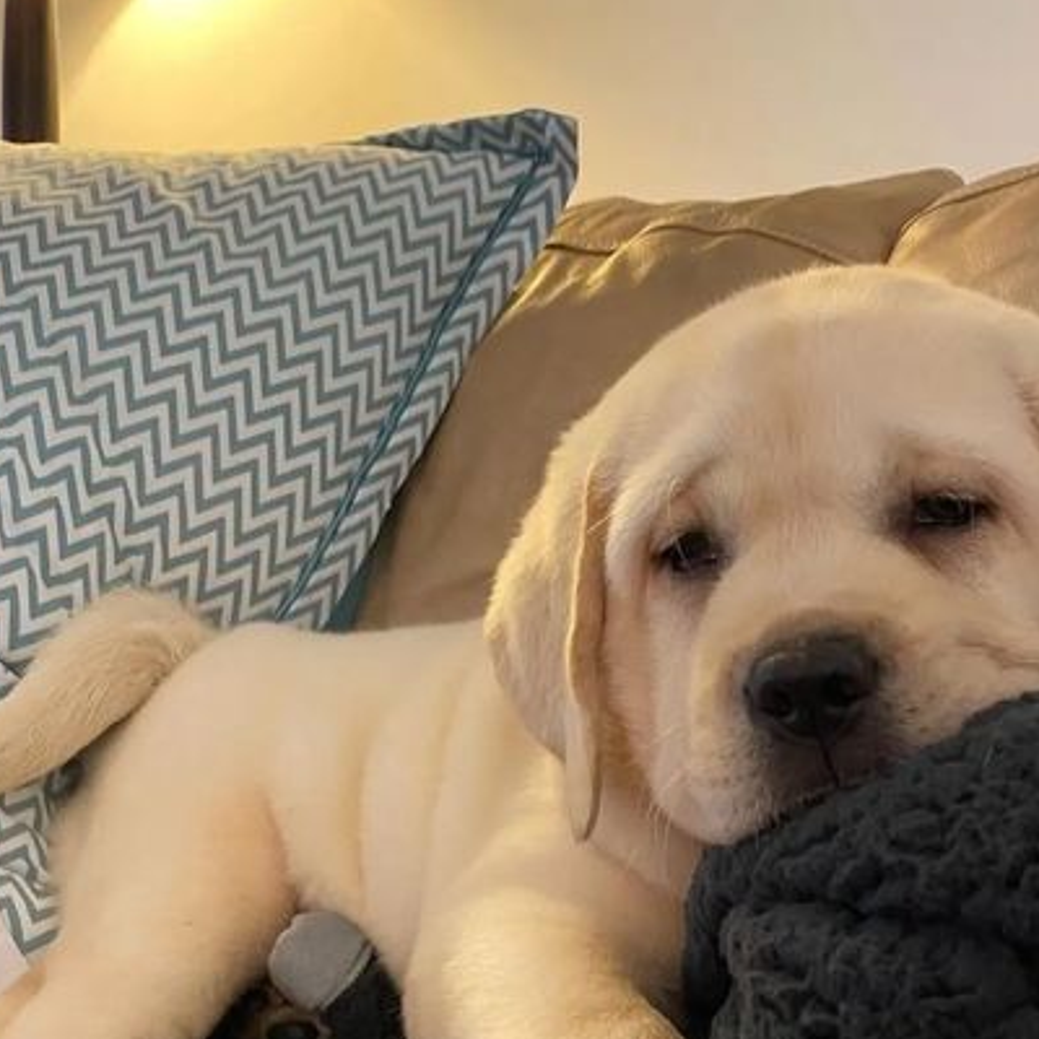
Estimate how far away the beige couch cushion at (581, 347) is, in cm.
77.8
